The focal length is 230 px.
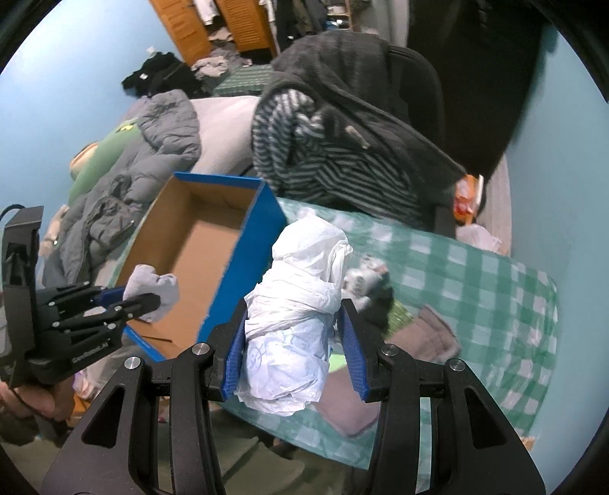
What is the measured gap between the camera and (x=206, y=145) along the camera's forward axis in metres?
1.03

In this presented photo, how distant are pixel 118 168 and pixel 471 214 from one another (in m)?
1.77

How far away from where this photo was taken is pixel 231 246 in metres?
0.44

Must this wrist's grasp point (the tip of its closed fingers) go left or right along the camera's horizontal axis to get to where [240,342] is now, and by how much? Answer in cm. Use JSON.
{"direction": "left", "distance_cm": 2.2}

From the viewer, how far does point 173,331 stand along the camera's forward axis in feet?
1.28

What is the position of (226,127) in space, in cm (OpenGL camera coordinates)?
(-35.1, 60.8, -105.8)

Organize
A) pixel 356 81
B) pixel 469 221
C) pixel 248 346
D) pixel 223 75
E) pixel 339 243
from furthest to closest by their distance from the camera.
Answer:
pixel 223 75
pixel 469 221
pixel 356 81
pixel 339 243
pixel 248 346

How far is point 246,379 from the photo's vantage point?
82 mm

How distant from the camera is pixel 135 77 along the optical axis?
49.83 inches

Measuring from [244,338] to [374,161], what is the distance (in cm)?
52.7

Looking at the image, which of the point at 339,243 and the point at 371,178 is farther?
the point at 371,178

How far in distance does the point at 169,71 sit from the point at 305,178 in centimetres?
183.6

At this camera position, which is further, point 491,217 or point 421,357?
point 491,217

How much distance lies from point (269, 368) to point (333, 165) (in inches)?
22.32

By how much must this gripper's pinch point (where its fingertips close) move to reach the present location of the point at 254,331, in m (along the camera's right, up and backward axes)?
(-0.017, 0.003, 0.042)

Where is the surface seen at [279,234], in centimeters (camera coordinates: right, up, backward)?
(-2.8, 2.2, -42.5)

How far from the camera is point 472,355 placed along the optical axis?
25.3 cm

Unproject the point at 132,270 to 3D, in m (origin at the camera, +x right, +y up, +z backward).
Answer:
(-0.310, -0.046, -0.370)

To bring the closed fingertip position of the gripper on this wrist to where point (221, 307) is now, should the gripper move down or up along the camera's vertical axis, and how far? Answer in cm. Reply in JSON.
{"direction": "down", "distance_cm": 4.4}

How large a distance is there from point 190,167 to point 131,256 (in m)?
0.74

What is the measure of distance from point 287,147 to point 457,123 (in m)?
0.77

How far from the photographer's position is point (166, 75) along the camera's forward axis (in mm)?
1330

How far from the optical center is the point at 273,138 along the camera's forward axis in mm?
516

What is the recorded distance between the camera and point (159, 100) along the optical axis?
3.372 ft

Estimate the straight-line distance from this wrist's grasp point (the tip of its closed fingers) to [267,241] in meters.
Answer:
0.27

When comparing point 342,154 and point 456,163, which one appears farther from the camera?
point 342,154

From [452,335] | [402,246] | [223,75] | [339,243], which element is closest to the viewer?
[339,243]
